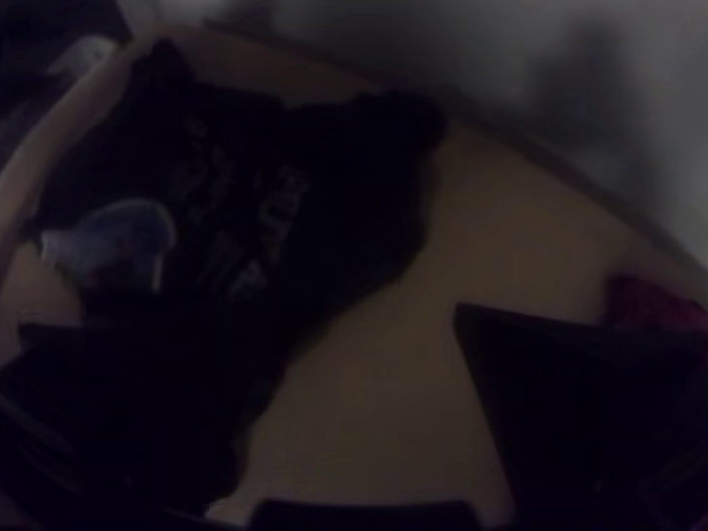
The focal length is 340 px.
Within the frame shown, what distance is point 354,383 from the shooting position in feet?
0.872

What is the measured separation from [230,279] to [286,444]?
0.482 ft

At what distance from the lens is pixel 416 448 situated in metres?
0.243

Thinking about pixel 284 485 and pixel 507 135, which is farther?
pixel 507 135

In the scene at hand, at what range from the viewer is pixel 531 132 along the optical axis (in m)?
0.416

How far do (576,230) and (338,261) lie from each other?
0.250 meters

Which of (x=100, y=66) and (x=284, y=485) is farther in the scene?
(x=100, y=66)

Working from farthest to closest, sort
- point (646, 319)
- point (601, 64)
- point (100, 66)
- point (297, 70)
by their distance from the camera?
point (100, 66) > point (297, 70) > point (601, 64) > point (646, 319)

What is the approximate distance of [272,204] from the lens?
277 mm

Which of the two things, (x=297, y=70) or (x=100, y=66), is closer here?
(x=297, y=70)

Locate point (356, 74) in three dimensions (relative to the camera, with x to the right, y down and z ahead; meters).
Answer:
(0.001, -0.253, 0.399)

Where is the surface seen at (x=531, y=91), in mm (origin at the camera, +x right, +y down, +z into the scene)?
(238, -227, 363)

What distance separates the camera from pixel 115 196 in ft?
1.058

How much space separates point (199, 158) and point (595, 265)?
0.431m

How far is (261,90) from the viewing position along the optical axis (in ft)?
1.296

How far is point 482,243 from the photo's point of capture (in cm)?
30.2

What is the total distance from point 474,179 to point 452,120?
8.8 cm

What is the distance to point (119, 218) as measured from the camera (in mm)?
309

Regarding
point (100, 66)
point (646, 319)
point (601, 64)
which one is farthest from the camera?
point (100, 66)

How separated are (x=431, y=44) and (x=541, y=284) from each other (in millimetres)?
361

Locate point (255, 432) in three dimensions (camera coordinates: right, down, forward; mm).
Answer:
(-84, 143, 254)

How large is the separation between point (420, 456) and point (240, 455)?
0.489 feet

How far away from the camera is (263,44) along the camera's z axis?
441 mm
